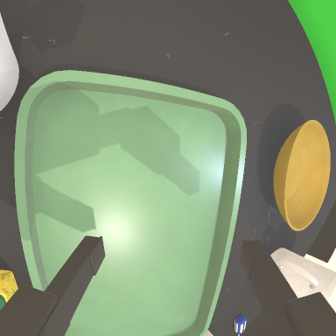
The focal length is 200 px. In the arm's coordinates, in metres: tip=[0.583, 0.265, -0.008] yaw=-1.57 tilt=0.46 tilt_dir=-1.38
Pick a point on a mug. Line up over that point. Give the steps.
Mug: at (300, 283)
Going straight down, the gripper lands at: (150, 225)
Gap right in the picture: about 0.176 m
Gap up in the picture: about -0.099 m
Picture right, in the arm's axes = (cos(yaw), sin(yaw)) = (cos(-1.57), sin(-1.57)) = (0.001, -1.000)
Picture up, in the arm's axes = (-sin(yaw), cos(yaw)) = (1.000, 0.001)
Move = gap right * picture right + gap up * picture up = 0.176 * (0.001, -1.000) + (-0.099) * (1.000, 0.001) = (-0.099, -0.176) m
Target = tip + move = (0.583, 0.265) + (-0.099, -0.176) = (0.484, 0.089) m
Distance to move = sqrt((-0.099)^2 + (-0.176)^2) = 0.202 m
Lined up before moving (within 0.02 m)? 0.202 >= 0.02, so no
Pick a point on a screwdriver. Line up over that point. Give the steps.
Screwdriver: at (240, 325)
Going straight down, the gripper lands at: (150, 225)
Gap right in the picture: about 0.141 m
Gap up in the picture: about -0.209 m
Picture right, in the arm's axes = (cos(yaw), sin(yaw)) = (cos(-1.57), sin(-1.57)) = (0.001, -1.000)
Picture up, in the arm's axes = (-sin(yaw), cos(yaw)) = (1.000, 0.001)
Move = gap right * picture right + gap up * picture up = 0.141 * (0.001, -1.000) + (-0.209) * (1.000, 0.001) = (-0.209, -0.141) m
Target = tip + move = (0.583, 0.265) + (-0.209, -0.141) = (0.374, 0.124) m
Distance to move = sqrt((-0.209)^2 + (-0.141)^2) = 0.252 m
Lined up before moving (within 0.02 m)? 0.252 >= 0.02, so no
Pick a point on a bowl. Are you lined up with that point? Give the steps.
Bowl: at (302, 174)
Going straight down, the gripper lands at: (150, 225)
Gap right in the picture: about 0.232 m
Gap up in the picture: about 0.031 m
Picture right, in the arm's axes = (cos(yaw), sin(yaw)) = (cos(-1.57), sin(-1.57)) = (0.001, -1.000)
Picture up, in the arm's axes = (-sin(yaw), cos(yaw)) = (1.000, 0.001)
Move = gap right * picture right + gap up * picture up = 0.232 * (0.001, -1.000) + 0.031 * (1.000, 0.001) = (0.031, -0.232) m
Target = tip + move = (0.583, 0.265) + (0.031, -0.232) = (0.614, 0.033) m
Distance to move = sqrt(0.031^2 + (-0.232)^2) = 0.234 m
Lined up (within 0.02 m)? 0.234 >= 0.02, so no
